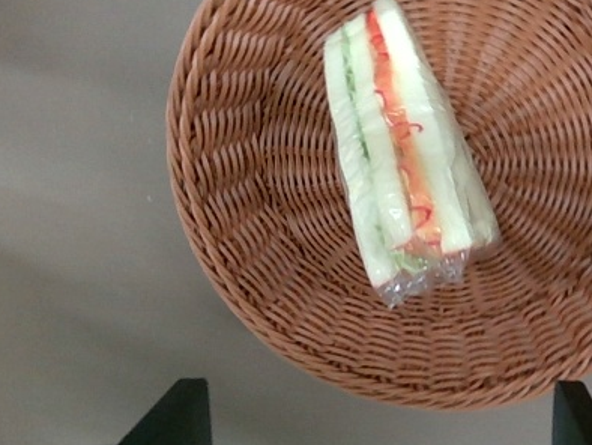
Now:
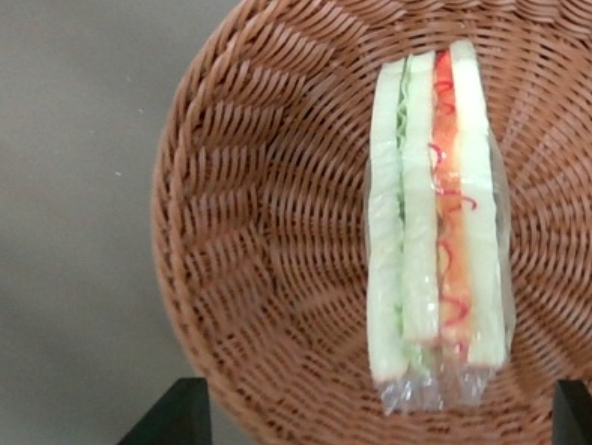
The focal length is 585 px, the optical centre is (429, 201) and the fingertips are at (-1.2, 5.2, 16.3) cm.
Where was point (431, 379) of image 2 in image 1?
[422, 276]
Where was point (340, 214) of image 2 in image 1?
[334, 175]
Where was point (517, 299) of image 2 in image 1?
[505, 202]
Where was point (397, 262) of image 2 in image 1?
[368, 191]
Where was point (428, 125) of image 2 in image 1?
[371, 75]
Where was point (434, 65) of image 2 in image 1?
[366, 24]
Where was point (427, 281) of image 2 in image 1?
[391, 197]
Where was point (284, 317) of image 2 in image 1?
[318, 276]
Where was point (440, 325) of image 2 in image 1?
[412, 229]
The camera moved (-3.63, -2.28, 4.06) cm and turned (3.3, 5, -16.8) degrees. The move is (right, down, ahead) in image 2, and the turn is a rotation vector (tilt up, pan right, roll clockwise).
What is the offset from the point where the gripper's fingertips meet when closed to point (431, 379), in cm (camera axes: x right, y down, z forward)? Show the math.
In image 1: (422, 276)
Lens distortion: small
Without the rotation = (422, 276) rotated by (-3.3, -5, 16.8) degrees = (344, 298)
Disparity in x = 344 - 431 = -87 px
Pixels from centre = 344 - 429 = -85 px
Depth = (focal length × move right - pixels from centre × move ahead) / disparity = (585 × (-3.63) - (-85) × 4.06) / (-87) = (-2123.55 - (-345.1)) / (-87) = -1778.45 / (-87) = 20.4 cm
Right of the camera = (x - centre x) × depth / focal length = (431 - 429) × 20.4 / 585 = 0.1 cm
Down from the camera = (y - centre y) × depth / focal length = (379 - 201) × 20.4 / 585 = 6.2 cm
From the fingertips = (right, down, depth) - fingertips = (0.1, 6.2, 20.4) - (-1.2, 5.2, 16.3) = (1.3, 1.0, 4.1) cm
Between the fingers? no
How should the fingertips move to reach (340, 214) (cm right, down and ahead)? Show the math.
In image 1: (334, 175)
Lens distortion: small
Without the rotation = (334, 175) rotated by (-3.3, -5, 16.8) degrees = (289, 174)
Disparity in x = 289 - 340 = -51 px
Pixels from centre = 289 - 429 = -140 px
Depth = (focal length × move right - pixels from centre × move ahead) / disparity = (585 × (-3.63) - (-140) × 4.06) / (-51) = (-2123.55 - (-568.4)) / (-51) = -1555.15 / (-51) = 30.5 cm
Right of the camera = (x - centre x) × depth / focal length = (340 - 429) × 30.5 / 585 = -4.6 cm
Down from the camera = (y - centre y) × depth / focal length = (214 - 201) × 30.5 / 585 = 0.7 cm
From the fingertips = (right, down, depth) - fingertips = (-4.6, 0.7, 30.5) - (-1.2, 5.2, 16.3) = (-3.4, -4.5, 14.2) cm
Between the fingers? no
